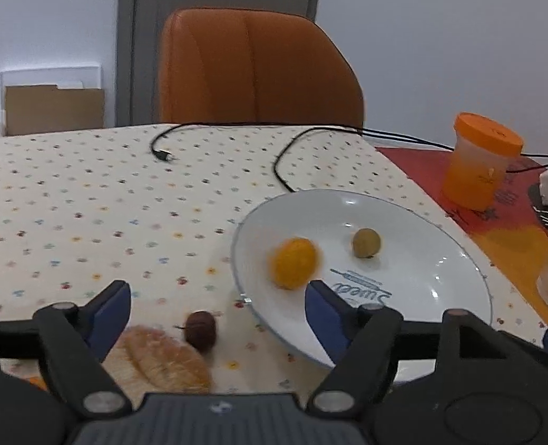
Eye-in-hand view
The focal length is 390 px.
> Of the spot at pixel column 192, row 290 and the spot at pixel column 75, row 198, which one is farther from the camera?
the spot at pixel column 75, row 198
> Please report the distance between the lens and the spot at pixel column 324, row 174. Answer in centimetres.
roughly 46.4 centimetres
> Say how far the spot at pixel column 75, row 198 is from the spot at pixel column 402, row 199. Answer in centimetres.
roughly 36.1 centimetres
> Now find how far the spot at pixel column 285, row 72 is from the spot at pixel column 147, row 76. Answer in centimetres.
roughly 102.1 centimetres
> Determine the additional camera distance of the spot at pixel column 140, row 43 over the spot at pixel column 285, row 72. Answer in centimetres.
roughly 69.7 centimetres
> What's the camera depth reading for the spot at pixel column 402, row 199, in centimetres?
roughly 45.3 centimetres
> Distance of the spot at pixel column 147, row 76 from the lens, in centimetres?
roughly 152.0 centimetres
